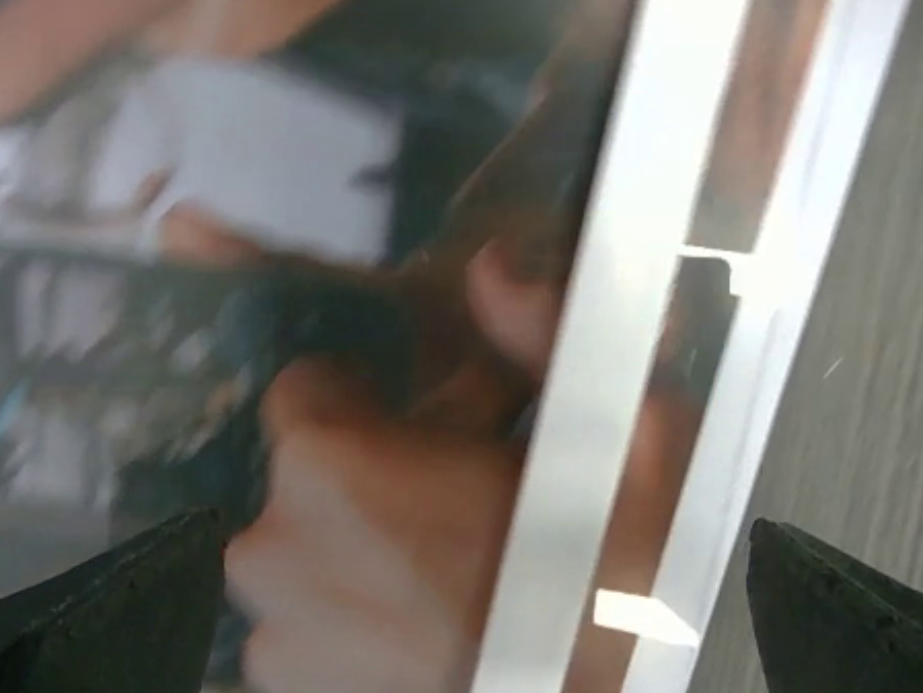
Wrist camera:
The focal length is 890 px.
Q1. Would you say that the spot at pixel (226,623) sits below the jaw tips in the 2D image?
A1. yes

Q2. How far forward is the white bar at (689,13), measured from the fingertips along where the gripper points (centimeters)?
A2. 11.1

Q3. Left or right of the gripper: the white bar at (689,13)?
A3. right

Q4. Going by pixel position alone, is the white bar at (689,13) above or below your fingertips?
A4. above

